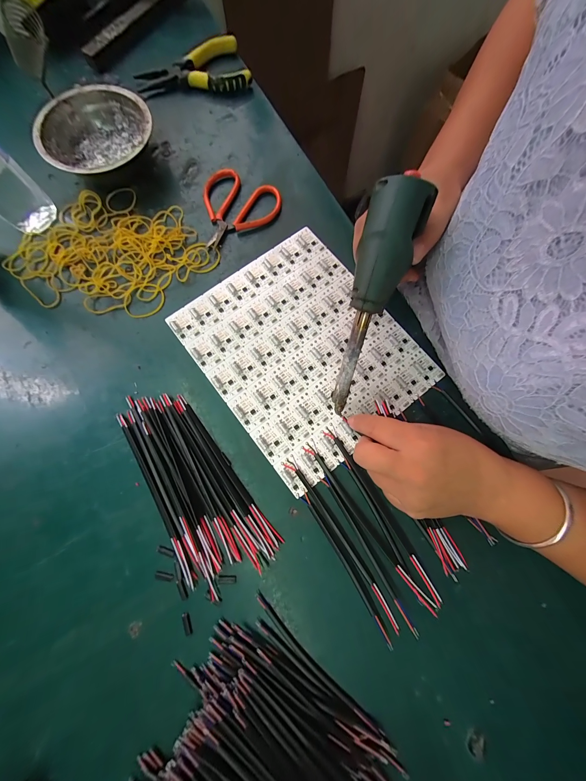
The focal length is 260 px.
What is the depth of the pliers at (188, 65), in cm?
32.9
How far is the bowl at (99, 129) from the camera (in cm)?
30.8
